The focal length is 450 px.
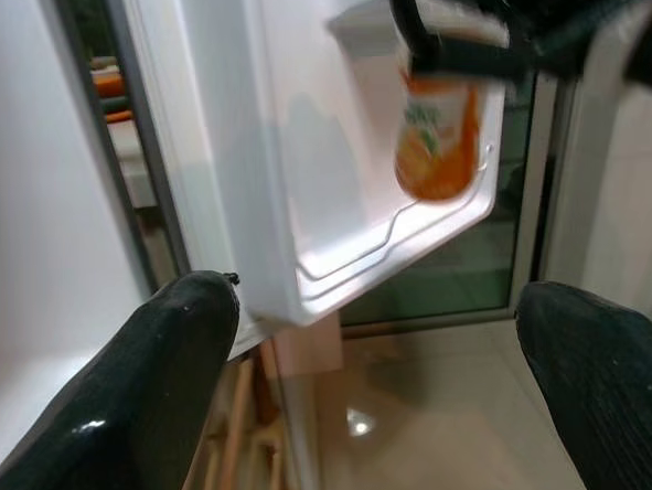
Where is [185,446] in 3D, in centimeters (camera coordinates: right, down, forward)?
(-2.3, 3.3, 7.4)

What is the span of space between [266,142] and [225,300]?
0.643 ft

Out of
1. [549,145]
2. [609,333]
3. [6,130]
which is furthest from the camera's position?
[549,145]

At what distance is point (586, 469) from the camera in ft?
0.232

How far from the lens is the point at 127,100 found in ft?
0.966

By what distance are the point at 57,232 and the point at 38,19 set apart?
0.454 feet

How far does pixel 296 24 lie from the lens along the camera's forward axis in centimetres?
32.4

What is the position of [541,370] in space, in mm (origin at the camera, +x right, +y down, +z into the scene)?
(43, 25, 88)

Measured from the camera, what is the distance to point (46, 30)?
26.9cm

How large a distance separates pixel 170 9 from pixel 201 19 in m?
0.019

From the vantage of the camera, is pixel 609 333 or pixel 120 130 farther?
pixel 120 130

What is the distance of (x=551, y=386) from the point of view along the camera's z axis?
0.083 meters

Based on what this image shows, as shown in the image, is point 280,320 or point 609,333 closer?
point 609,333

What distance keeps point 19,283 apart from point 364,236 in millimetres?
278

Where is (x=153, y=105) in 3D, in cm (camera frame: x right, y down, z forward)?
(-11.1, -9.0, 29.2)

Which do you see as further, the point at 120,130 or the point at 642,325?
the point at 120,130

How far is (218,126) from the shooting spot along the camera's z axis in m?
0.290

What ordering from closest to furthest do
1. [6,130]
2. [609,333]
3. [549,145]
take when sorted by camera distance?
1. [609,333]
2. [6,130]
3. [549,145]

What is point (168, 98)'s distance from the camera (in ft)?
0.949

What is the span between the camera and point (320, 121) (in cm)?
35.8

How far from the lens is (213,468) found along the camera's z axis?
340 mm

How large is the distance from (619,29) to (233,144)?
8.37 inches

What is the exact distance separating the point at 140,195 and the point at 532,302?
297 millimetres
